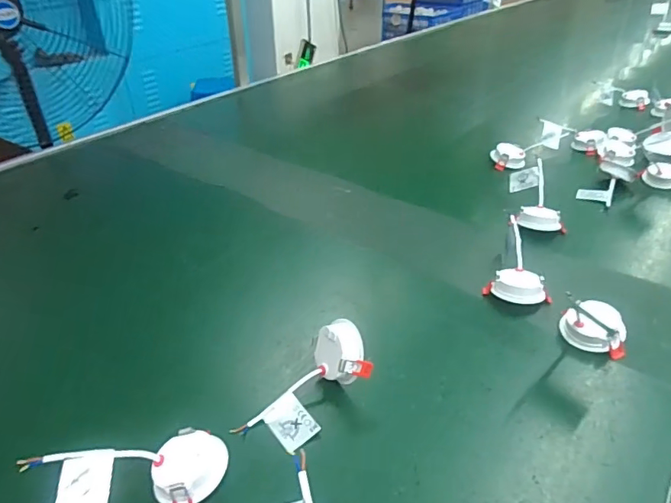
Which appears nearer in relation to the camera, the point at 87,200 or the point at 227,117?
the point at 87,200

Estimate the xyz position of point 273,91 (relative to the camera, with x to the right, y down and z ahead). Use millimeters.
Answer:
(-214, -555, 1714)

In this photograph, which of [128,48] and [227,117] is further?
[128,48]

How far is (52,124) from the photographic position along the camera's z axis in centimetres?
208.6

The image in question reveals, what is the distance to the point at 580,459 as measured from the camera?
49.0cm

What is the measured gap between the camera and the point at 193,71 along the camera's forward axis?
2439 millimetres

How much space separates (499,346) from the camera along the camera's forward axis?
625mm

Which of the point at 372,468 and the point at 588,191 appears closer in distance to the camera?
the point at 372,468

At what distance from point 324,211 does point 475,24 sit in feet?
6.230

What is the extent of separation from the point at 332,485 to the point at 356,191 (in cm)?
61.0

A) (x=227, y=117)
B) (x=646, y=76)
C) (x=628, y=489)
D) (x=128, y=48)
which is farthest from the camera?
(x=128, y=48)

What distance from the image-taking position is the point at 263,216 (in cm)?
89.6

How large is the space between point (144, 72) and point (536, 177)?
197.5 cm

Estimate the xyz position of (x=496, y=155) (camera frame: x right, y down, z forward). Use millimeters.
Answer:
(343, -204, 1053)

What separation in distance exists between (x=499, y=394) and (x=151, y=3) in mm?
2311

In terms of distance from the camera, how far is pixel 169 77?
2.365 metres

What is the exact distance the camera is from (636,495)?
1.494 ft

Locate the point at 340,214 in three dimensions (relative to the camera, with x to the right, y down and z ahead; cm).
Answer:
(1.0, -6.7, 90.9)

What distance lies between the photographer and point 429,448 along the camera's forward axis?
0.503m

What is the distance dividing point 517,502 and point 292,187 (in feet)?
2.245

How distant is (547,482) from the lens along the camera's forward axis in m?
0.467

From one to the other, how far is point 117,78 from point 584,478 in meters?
2.337

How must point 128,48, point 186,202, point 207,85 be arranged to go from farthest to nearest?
point 207,85 > point 128,48 > point 186,202
